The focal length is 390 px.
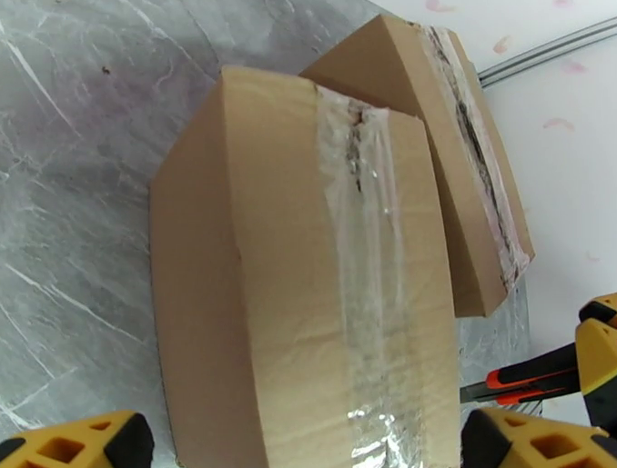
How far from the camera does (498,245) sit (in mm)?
273

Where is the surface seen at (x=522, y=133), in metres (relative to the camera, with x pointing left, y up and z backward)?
(-0.492, 0.237, -0.754)

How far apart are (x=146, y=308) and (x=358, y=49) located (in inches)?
9.98

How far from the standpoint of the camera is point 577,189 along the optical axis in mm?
661

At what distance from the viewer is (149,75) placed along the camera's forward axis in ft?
0.974

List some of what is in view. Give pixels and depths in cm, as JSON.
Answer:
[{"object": "orange-and-black utility knife", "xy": [524, 384], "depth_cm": 21.2}]

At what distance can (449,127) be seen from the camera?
0.262 m

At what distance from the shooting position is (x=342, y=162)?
0.180 m

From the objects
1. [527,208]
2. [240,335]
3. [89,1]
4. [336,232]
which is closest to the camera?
[240,335]

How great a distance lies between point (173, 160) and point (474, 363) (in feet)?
1.673

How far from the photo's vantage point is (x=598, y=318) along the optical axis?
0.567 feet

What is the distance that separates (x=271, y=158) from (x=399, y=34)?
17.0cm

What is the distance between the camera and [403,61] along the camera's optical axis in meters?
0.244

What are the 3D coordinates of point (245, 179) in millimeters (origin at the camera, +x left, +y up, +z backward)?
(25, 21, -148)

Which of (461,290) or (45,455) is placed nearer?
(45,455)

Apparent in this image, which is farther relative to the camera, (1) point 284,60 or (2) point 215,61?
(1) point 284,60

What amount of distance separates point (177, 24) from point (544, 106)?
77.4cm

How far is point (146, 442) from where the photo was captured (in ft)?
0.285
